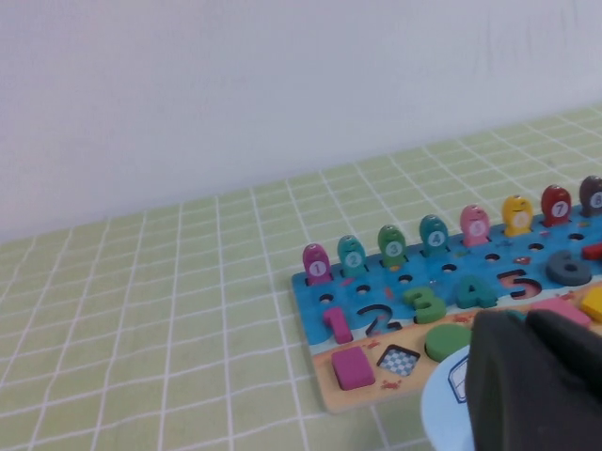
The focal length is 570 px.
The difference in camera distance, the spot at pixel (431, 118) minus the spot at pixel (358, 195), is 11 centimetres.
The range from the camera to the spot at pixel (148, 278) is 59 centimetres.
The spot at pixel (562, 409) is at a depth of 8 centimetres.
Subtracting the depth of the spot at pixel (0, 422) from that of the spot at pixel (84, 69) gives 25 centimetres.
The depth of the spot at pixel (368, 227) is 60 centimetres.
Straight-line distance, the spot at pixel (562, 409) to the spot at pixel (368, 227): 53 centimetres.
